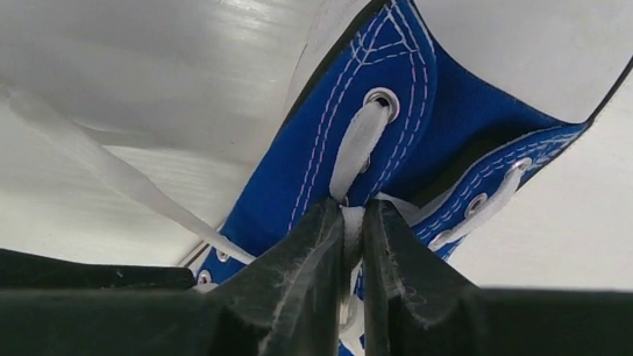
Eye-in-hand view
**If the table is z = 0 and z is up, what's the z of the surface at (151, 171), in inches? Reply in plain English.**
Measured up from the table, the surface at (151, 171) is at 0.0 inches.

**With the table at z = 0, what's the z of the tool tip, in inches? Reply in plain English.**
To bring its tips level with the table, the hand must descend 1.7 inches.

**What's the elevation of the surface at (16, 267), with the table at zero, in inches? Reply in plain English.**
The surface at (16, 267) is 3.1 inches above the table.

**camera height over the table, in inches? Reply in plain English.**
The lens's height over the table is 6.0 inches.

